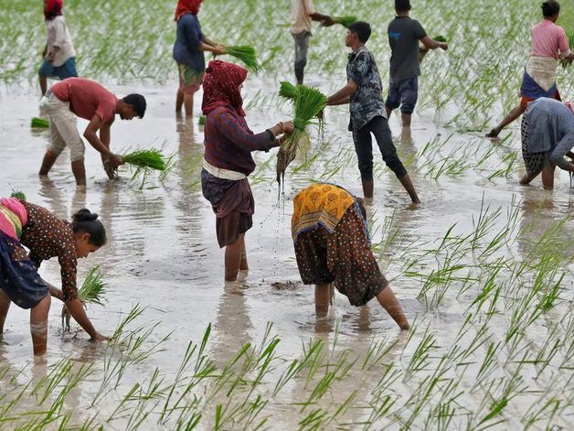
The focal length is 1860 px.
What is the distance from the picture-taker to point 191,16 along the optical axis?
1674cm

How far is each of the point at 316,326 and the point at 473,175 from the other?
5713 mm

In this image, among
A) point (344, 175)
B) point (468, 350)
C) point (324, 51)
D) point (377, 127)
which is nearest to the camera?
point (468, 350)

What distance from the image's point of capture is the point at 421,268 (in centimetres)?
991

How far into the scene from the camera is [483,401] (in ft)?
21.8

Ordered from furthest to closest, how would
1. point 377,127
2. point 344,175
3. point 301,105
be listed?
point 344,175 → point 377,127 → point 301,105

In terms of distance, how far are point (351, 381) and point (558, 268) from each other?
261 cm

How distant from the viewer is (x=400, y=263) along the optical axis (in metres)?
10.2

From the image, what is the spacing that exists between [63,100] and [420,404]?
6766mm

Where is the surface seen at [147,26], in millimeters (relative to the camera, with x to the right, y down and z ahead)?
(-2080, -2810, 27727)

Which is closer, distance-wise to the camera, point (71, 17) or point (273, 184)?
point (273, 184)

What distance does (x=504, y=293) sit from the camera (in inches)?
355

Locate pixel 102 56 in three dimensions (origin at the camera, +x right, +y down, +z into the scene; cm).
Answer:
(-231, -199, 2326)

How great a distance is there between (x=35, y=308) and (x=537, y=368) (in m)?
2.05

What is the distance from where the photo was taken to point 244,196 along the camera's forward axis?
9558 millimetres

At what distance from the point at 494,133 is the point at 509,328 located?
8007 mm

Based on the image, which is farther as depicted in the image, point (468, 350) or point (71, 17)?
point (71, 17)

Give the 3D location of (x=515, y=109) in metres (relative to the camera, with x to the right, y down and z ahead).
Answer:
(1.91, -0.89, 15.50)

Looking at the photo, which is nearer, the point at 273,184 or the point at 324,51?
the point at 273,184

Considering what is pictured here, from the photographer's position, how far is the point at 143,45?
2498 centimetres

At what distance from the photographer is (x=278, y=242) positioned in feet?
37.0

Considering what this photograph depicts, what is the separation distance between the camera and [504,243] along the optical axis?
33.2ft

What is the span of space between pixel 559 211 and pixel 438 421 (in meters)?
5.70
